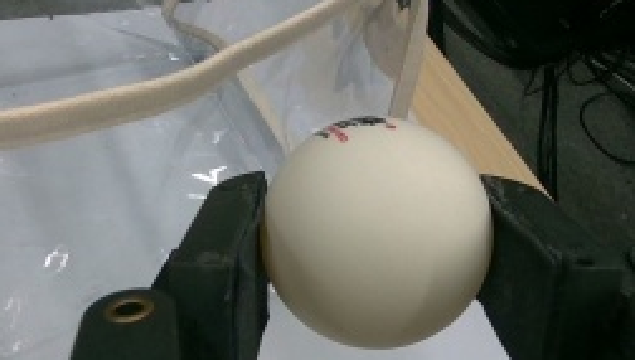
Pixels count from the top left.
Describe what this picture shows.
A black two-fingered gripper holds a white ball with a printed logo, with a clear plastic bag or container with beige trim behind it.
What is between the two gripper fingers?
A white ball.
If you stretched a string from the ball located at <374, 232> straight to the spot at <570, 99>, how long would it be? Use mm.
1665
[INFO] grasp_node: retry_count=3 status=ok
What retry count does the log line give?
3
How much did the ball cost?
I can't tell from the photo.
